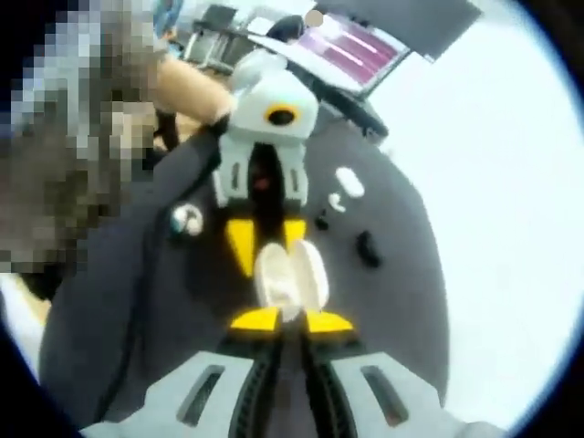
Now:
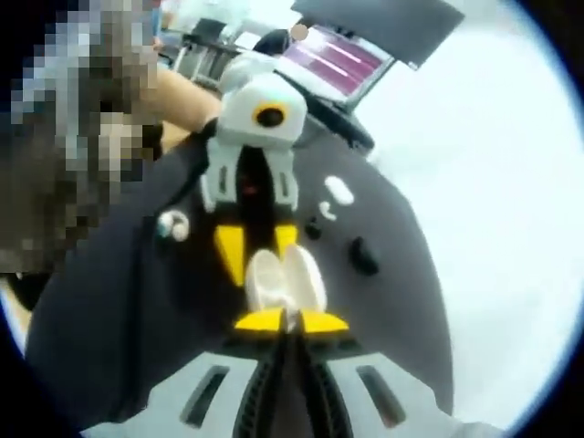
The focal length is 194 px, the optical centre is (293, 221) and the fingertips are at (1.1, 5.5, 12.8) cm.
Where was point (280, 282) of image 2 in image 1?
[287, 276]
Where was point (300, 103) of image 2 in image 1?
[311, 103]
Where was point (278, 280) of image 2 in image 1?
[285, 274]
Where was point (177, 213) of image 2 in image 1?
[191, 207]
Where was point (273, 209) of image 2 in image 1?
[283, 204]
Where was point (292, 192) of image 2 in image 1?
[302, 187]
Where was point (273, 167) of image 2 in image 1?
[284, 163]
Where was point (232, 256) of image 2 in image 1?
[242, 250]
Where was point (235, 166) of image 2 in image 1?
[247, 163]
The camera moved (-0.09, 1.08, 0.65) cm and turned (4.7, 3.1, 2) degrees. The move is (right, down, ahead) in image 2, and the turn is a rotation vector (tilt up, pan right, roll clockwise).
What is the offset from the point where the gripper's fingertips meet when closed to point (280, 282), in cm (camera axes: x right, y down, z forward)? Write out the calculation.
Match in image 1: (287, 276)
Lens distortion: small
Without the rotation = (287, 276) rotated by (-4.7, -3.1, -2) degrees = (278, 294)
Disparity in y = 294 - 282 = 12 px
Pixels from centre = 294 - 221 = 73 px
Depth = (focal length * move down - pixels from centre * move ahead) / disparity = (194 * 1.08 - 73 * 0.65) / 12 = (209.52 - 47.45) / 12 = 162.07 / 12 = 13.5 cm
Right of the camera: about -0.9 cm
Down from the camera: about 4.4 cm
Offset = (right, down, depth) - fingertips = (-0.9, 4.4, 13.5) - (1.1, 5.5, 12.8) = (-2.0, -1.1, 0.7) cm
Between the fingers? maybe
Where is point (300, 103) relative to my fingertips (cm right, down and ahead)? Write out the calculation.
Match in image 1: (311, 103)
Lens distortion: large, but it mostly cancels out here
Without the rotation = (311, 103) rotated by (-4.7, -3.1, -2) degrees = (296, 124)
Disparity in y = 124 - 103 = 21 px
Pixels from centre = 124 - 221 = -97 px
Depth = (focal length * move down - pixels from centre * move ahead) / disparity = (194 * 1.08 - (-97) * 0.65) / 21 = (209.52 - (-63.05)) / 21 = 272.57 / 21 = 13.0 cm
Right of the camera: about 0.6 cm
Down from the camera: about -9.1 cm
Offset = (right, down, depth) - fingertips = (0.6, -9.1, 13.0) - (1.1, 5.5, 12.8) = (-0.5, -14.6, 0.2) cm
Between the fingers? no
